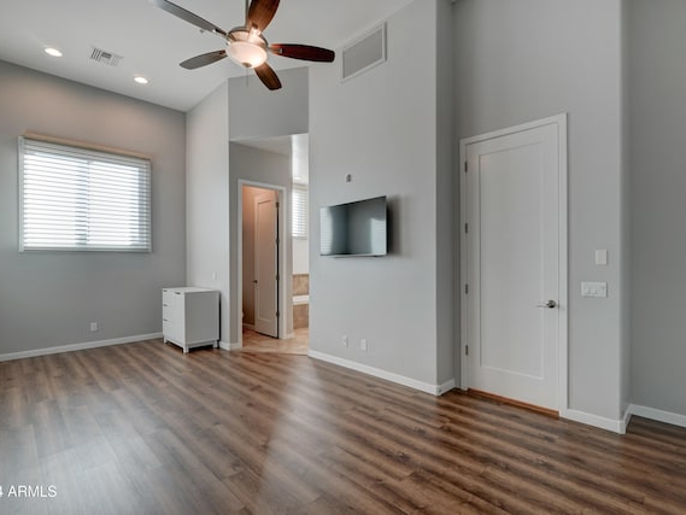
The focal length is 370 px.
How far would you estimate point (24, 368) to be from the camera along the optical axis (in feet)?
14.7

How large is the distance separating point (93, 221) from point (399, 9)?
4981 millimetres

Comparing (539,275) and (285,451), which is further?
(539,275)

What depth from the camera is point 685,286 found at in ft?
8.83

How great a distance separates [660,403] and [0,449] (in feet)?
15.9

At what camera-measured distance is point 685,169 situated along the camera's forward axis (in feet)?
8.84

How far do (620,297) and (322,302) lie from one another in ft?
10.1

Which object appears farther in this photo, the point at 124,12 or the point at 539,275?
the point at 124,12

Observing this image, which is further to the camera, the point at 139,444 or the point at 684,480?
the point at 139,444

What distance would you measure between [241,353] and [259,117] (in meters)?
3.27

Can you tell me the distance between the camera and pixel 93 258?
549 cm

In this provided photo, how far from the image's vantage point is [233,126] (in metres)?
5.26

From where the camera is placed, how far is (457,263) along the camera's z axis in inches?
141

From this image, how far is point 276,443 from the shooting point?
2.60 meters

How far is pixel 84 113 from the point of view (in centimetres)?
544

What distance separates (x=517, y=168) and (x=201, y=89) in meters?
4.73

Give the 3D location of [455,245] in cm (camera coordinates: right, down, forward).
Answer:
(112, -12, 360)

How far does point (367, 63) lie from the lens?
4.03m

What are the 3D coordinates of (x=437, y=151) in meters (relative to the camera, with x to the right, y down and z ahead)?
(0.89, -1.00, 3.41)

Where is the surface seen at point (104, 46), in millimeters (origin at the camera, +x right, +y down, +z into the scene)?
(-2836, -2517, 4462)

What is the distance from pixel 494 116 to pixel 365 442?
2976 mm

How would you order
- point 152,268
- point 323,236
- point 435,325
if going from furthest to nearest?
point 152,268
point 323,236
point 435,325

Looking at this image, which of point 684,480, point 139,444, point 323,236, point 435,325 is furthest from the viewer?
point 323,236
